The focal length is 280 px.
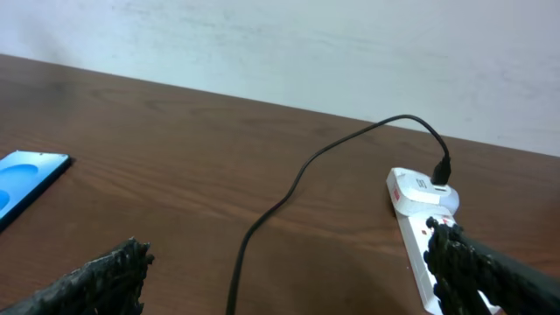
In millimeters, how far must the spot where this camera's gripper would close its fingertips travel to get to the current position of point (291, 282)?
193

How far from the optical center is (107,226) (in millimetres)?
294

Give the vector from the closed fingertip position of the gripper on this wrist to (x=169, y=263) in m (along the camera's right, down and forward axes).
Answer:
(-0.102, 0.067, 0.173)

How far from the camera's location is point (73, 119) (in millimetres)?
462

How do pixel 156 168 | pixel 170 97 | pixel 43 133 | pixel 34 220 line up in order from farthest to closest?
pixel 170 97, pixel 43 133, pixel 156 168, pixel 34 220

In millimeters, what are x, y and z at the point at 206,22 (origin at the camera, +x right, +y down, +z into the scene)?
(-139, -261, 550)

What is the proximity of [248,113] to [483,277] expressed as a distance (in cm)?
52.0

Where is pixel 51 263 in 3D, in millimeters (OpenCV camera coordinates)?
(-204, 97, 253)

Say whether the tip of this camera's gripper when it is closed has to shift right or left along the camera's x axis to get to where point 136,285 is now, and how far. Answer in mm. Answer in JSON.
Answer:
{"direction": "left", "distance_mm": 43}

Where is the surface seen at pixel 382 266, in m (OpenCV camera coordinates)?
(0.110, 0.115, 0.296)

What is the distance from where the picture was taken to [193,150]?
1.412 feet

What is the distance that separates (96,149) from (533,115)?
0.775 meters

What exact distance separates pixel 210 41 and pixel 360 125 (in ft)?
1.139

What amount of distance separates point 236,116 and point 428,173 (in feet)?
1.143

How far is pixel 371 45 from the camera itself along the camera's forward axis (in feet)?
1.739

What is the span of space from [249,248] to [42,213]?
0.222 m

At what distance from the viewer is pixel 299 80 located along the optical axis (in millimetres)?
584

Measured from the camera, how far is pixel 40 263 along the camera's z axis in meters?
0.252

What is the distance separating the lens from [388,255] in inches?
12.11

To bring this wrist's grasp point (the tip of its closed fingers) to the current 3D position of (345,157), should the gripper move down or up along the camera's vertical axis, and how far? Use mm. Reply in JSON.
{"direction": "up", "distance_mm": 34}

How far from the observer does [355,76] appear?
1.849 ft

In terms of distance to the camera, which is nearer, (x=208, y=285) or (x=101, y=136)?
(x=208, y=285)

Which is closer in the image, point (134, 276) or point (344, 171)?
point (134, 276)

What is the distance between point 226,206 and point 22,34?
0.666 m

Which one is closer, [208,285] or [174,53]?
[208,285]

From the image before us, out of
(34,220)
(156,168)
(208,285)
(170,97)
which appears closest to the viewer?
(208,285)

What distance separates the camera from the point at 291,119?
0.565 meters
